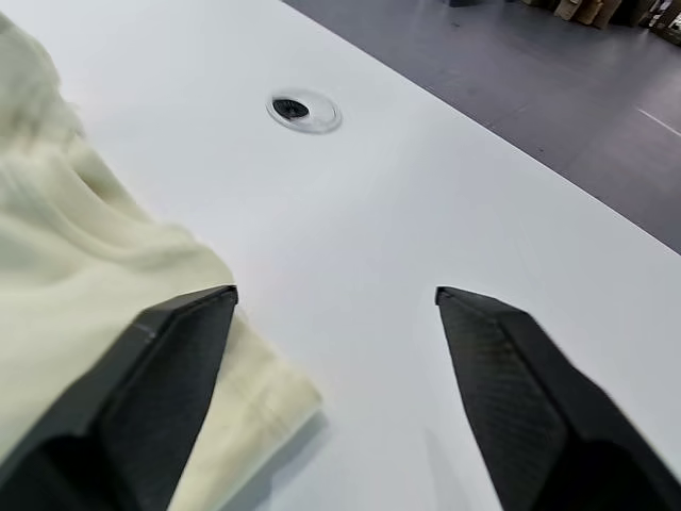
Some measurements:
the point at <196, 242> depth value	159mm.
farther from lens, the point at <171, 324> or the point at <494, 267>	The point at <494, 267>.
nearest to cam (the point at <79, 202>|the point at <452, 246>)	The point at <79, 202>.
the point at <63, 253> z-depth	137mm.
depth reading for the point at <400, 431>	137mm.
